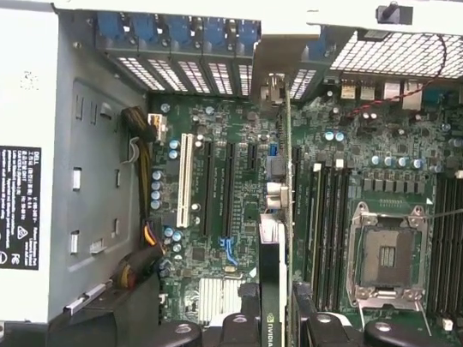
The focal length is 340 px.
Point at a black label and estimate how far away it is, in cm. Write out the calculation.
Position in the image: (15, 206)
Endpoints: (15, 146), (15, 268)
Span in pixels = 268 - 146 = 122 px
Actual span ~ 6.4 cm
Distance from the camera = focal length * actual span / span in pixels = 340 * 6.4 / 122 = 17.8 cm
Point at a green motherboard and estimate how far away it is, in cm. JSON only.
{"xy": [393, 159], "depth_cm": 32.3}
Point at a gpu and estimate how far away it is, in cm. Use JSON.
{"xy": [273, 272], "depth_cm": 13.4}
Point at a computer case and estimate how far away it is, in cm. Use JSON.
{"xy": [94, 150], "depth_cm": 22.1}
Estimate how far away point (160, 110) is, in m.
0.316
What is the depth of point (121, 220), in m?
0.272
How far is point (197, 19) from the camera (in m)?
0.205
